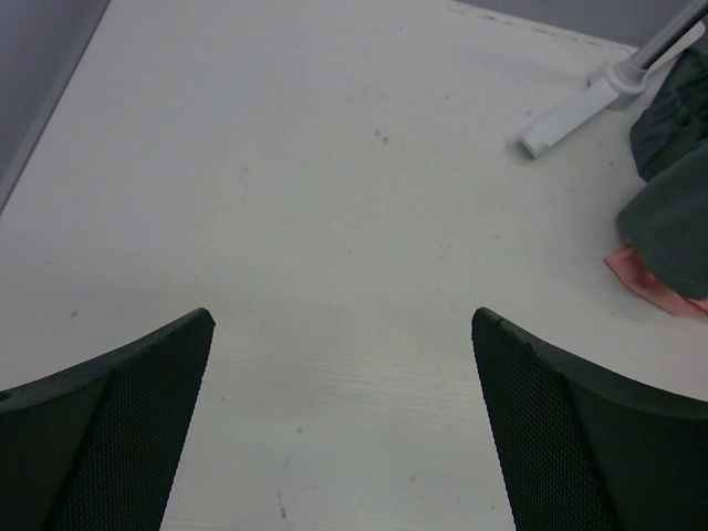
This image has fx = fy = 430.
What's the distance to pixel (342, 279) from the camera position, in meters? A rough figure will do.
Pixel (342, 279) sits 0.37 m from the camera.
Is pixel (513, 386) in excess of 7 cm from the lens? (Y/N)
Y
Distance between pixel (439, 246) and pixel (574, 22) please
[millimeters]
The straight-line distance between pixel (439, 246) and pixel (574, 22) is 412 mm.
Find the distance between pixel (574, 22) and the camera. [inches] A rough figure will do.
The estimated depth of pixel (574, 22) from the camera is 23 in.
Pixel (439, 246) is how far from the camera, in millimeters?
Pixel (439, 246) has a depth from the camera of 402 mm.
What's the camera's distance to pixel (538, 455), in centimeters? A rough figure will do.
The camera is separated from pixel (538, 455) by 9 cm.
